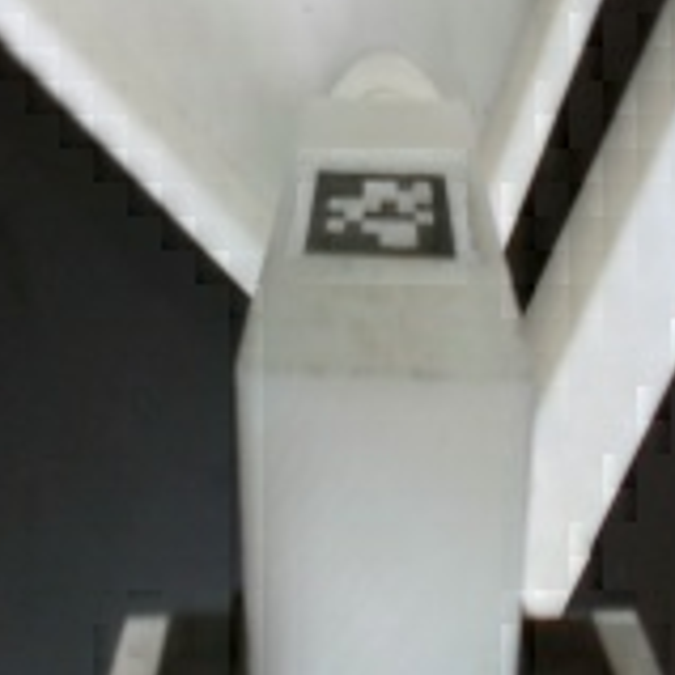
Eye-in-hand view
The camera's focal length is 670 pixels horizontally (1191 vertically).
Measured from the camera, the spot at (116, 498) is 19 centimeters away.
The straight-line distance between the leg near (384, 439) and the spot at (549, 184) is 11 centimeters.
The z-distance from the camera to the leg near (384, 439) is 7 centimeters.
